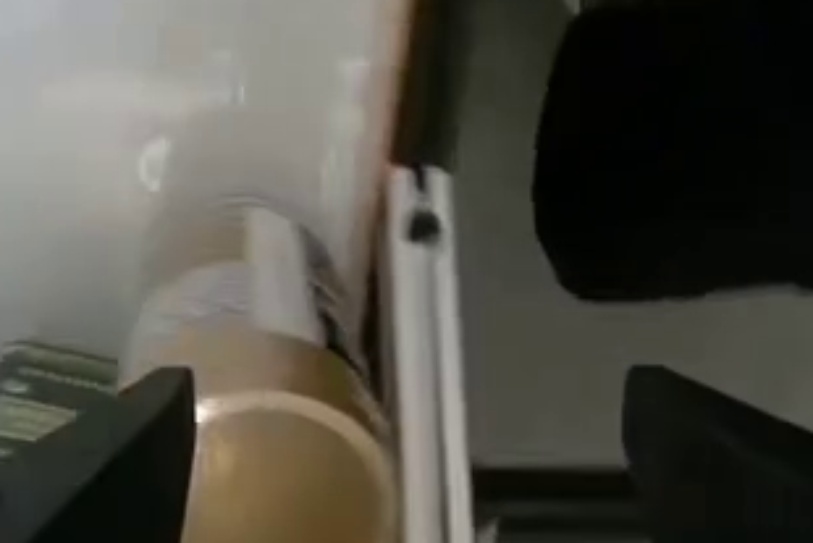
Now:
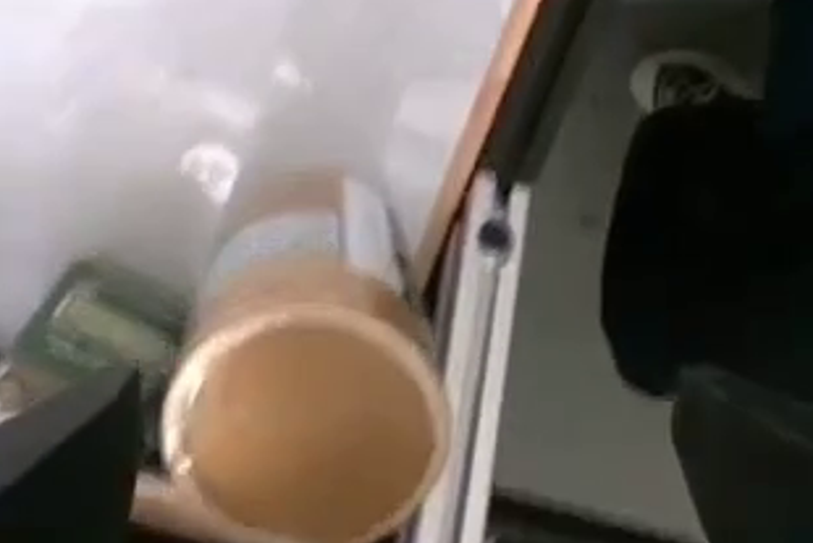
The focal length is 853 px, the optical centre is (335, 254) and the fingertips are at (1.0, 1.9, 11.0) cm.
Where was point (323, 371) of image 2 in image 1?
[261, 453]
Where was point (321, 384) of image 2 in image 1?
[262, 466]
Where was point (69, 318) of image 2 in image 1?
[2, 422]
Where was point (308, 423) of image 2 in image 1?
[260, 505]
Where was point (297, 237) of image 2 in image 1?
[203, 304]
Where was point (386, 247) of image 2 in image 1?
[303, 291]
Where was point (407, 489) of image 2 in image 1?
out of view
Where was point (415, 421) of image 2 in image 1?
[363, 482]
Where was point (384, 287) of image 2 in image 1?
[306, 345]
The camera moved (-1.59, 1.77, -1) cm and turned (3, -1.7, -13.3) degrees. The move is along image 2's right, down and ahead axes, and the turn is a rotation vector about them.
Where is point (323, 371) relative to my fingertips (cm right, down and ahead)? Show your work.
Match in image 1: (261, 453)
Lens distortion: small
With the camera's turn undone = (261, 453) rotated by (-3, 1.7, 13.3) degrees = (236, 480)
Shift in y = 480 - 371 = 109 px
Pixels from centre = 480 - 254 = 226 px
Depth = (focal length * move down - pixels from centre * move ahead) / shift = (853 * 1.77 - 226 * (-1)) / 109 = (1509.81 - (-226)) / 109 = 1735.81 / 109 = 15.9 cm
Right of the camera = (x - centre x) * depth / focal length = (323 - 335) * 15.9 / 853 = -0.2 cm
Down from the camera = (y - centre y) * depth / focal length = (371 - 254) * 15.9 / 853 = 2.2 cm
Offset = (right, down, depth) - fingertips = (-0.2, 2.2, 15.9) - (1.0, 1.9, 11.0) = (-1.2, 0.3, 4.9) cm
Between the fingers? no
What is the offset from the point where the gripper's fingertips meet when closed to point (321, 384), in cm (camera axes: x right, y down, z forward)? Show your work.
Match in image 1: (262, 466)
Lens distortion: small
With the camera's turn undone = (262, 466) rotated by (-3, 1.7, 13.3) degrees = (234, 493)
Shift in y = 493 - 384 = 109 px
Pixels from centre = 493 - 254 = 239 px
Depth = (focal length * move down - pixels from centre * move ahead) / shift = (853 * 1.77 - 239 * (-1)) / 109 = (1509.81 - (-239)) / 109 = 1748.81 / 109 = 16.0 cm
Right of the camera = (x - centre x) * depth / focal length = (321 - 335) * 16.0 / 853 = -0.3 cm
Down from the camera = (y - centre y) * depth / focal length = (384 - 254) * 16.0 / 853 = 2.4 cm
Offset = (right, down, depth) - fingertips = (-0.3, 2.4, 16.0) - (1.0, 1.9, 11.0) = (-1.3, 0.5, 5.0) cm
Between the fingers? no
